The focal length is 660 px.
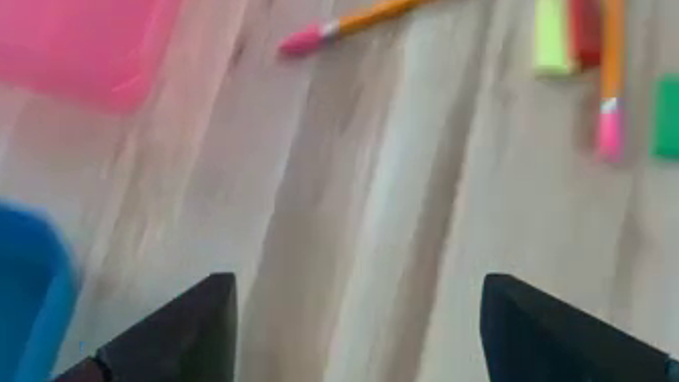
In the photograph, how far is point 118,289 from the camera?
30.7 centimetres

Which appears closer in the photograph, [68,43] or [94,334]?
[94,334]

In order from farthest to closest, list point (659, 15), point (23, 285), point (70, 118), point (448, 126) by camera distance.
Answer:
point (659, 15) > point (448, 126) > point (70, 118) > point (23, 285)

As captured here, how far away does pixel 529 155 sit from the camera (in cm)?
35.3

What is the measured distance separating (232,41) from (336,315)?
6.02 inches

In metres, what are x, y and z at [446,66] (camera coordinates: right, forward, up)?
(0.057, 0.360, 0.068)

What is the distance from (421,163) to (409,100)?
35 mm

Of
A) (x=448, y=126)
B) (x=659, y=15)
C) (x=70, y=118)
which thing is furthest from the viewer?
(x=659, y=15)

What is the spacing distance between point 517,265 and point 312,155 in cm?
11.8

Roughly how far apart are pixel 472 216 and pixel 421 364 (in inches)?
3.12

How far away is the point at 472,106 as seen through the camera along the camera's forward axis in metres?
0.356

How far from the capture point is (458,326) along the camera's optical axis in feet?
1.062

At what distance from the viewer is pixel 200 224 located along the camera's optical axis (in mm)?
320

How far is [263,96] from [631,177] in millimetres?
200

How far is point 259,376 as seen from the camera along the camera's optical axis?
305 mm

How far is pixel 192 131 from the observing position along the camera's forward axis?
0.332 metres

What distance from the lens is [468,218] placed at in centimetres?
33.9

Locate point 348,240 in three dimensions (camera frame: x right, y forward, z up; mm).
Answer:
(4, 328, -25)

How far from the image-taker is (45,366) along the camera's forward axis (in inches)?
11.31

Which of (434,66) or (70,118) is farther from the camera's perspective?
(434,66)

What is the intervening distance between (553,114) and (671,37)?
0.299 ft

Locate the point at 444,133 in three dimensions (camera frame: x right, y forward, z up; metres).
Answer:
(0.054, 0.350, 0.030)
